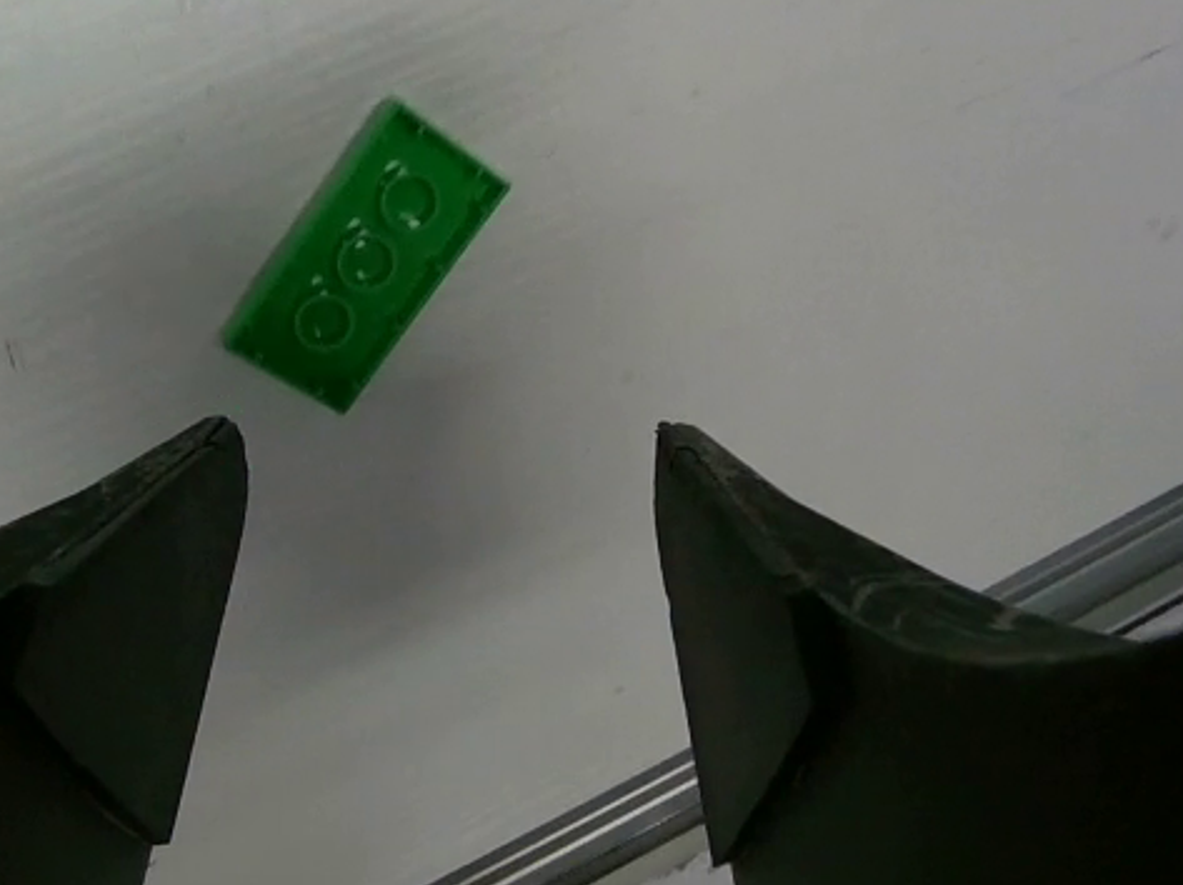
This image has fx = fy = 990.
longest dimension the green rectangular three-stud plastic brick at (x=396, y=211)
a. 0.089 m b. 0.063 m
-> b
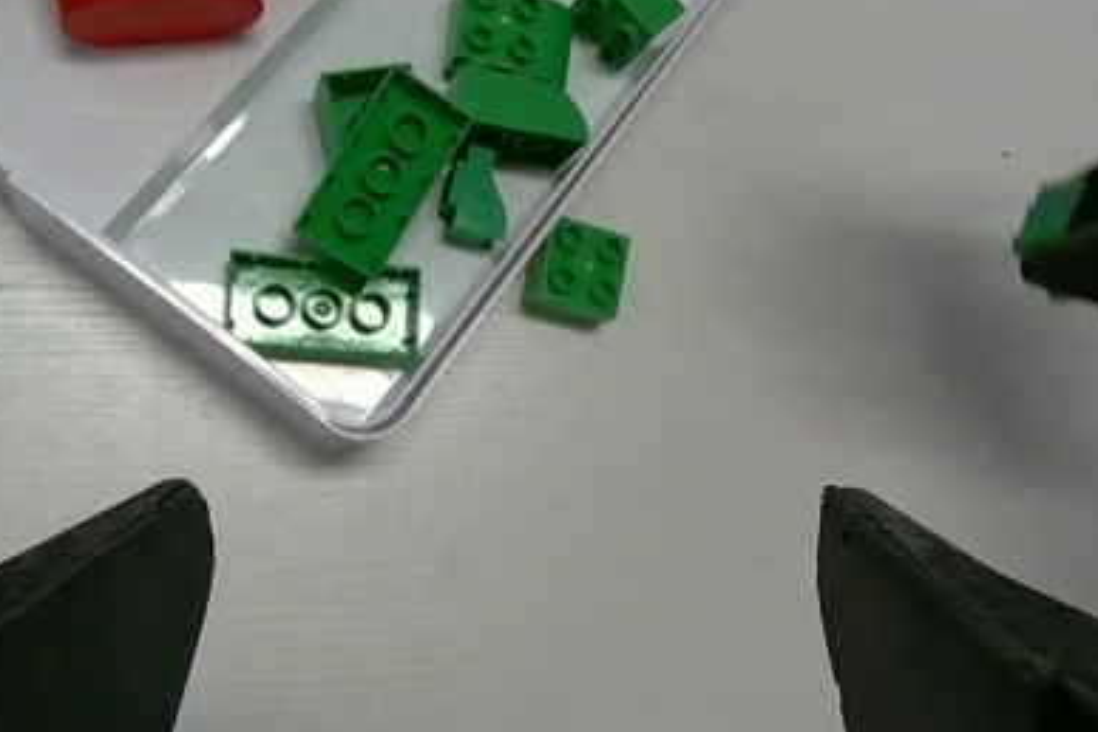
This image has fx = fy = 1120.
longest dimension the stray green brick at (x=290, y=305)
a. 0.065 m b. 0.109 m
-> a
